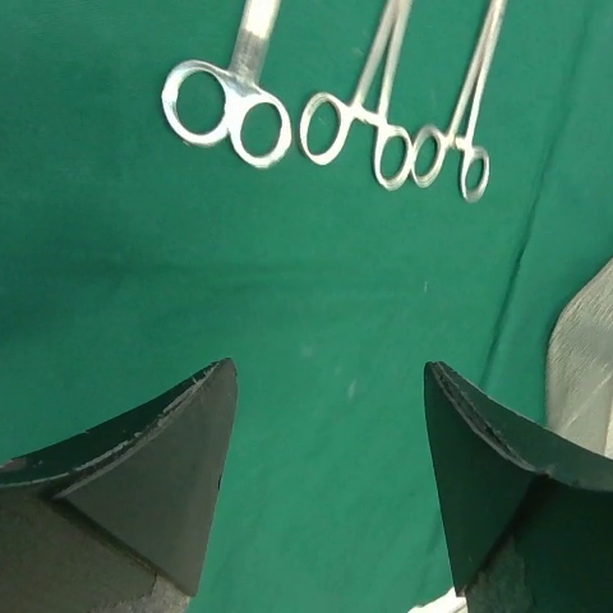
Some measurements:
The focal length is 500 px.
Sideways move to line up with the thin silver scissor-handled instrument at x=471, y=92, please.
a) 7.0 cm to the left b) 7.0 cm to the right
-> b)
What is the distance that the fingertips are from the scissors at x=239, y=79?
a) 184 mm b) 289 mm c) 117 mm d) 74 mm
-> c)
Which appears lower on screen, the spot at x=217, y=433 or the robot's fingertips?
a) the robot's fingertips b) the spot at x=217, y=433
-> b)
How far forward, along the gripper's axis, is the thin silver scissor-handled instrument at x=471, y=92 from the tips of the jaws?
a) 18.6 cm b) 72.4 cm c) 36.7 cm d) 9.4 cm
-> a)
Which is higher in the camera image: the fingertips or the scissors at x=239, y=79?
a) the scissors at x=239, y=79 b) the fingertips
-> a)
